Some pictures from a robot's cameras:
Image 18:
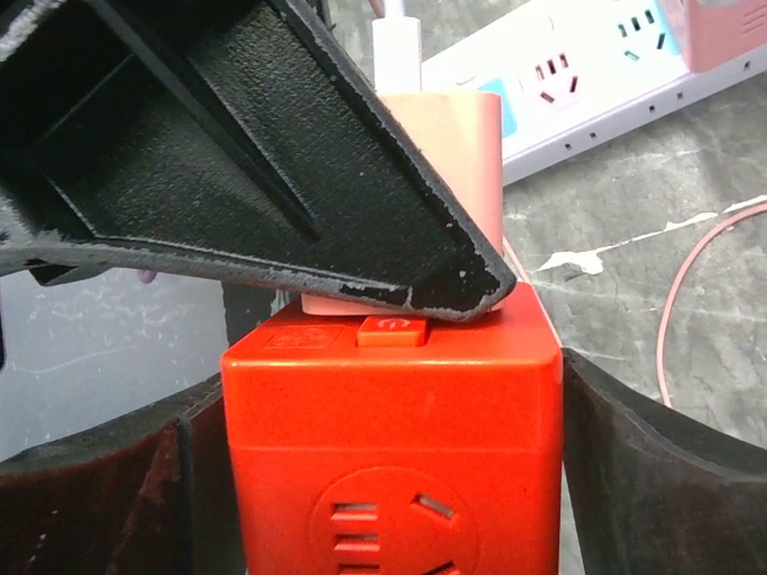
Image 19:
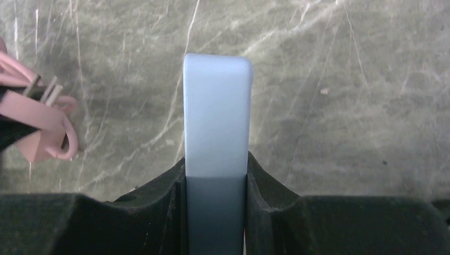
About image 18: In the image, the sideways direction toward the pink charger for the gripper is right.
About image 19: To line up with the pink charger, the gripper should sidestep left.
